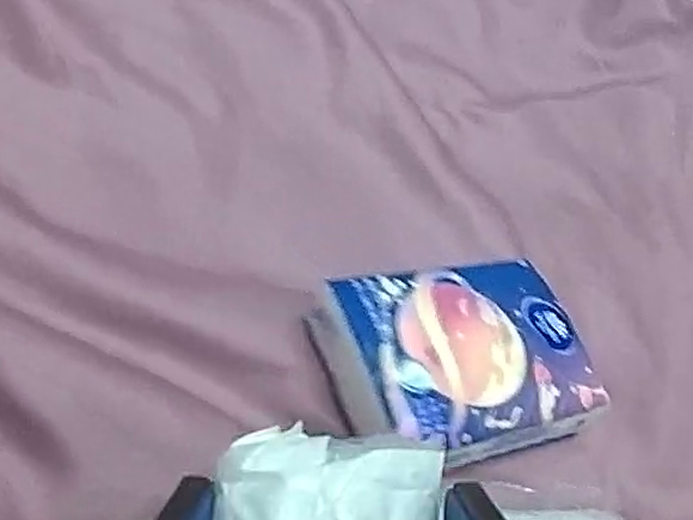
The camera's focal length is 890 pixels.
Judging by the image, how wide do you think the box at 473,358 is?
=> About 5.0 cm
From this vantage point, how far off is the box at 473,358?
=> About 21.8 cm
